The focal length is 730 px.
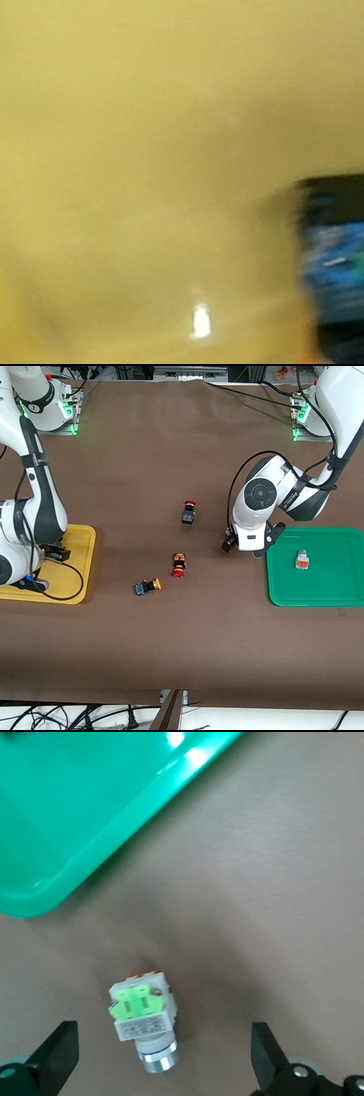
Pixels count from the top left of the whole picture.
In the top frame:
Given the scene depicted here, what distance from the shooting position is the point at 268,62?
218mm

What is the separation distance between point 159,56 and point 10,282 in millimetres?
93

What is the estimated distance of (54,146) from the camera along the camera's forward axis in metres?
0.230

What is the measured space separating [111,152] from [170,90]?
27 mm

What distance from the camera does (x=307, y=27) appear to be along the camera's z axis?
21.2 cm

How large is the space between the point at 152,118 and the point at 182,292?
0.225 feet

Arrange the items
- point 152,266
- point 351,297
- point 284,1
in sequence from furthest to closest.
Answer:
point 152,266 → point 351,297 → point 284,1

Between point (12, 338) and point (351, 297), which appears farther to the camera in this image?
point (12, 338)

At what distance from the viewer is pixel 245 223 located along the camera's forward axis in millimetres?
248

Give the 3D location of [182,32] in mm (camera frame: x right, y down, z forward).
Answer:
(0, -43, 213)

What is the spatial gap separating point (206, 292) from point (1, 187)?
0.254 feet

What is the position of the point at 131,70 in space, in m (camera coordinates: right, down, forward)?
(-0.014, -0.033, 0.218)

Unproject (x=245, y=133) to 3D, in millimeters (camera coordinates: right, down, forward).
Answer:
(20, -15, 230)

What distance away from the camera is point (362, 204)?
0.225 metres

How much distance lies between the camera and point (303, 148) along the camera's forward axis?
0.234 meters

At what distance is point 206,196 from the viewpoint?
0.242 m

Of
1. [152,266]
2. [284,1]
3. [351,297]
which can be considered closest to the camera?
[284,1]

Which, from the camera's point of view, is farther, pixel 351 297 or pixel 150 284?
pixel 150 284

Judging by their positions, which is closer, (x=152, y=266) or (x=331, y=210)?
(x=331, y=210)

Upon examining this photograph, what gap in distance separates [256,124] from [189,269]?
6.0 cm

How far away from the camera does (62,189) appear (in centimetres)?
23.8

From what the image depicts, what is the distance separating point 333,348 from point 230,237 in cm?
5.2

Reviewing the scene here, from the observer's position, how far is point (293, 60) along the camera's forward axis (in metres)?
0.218
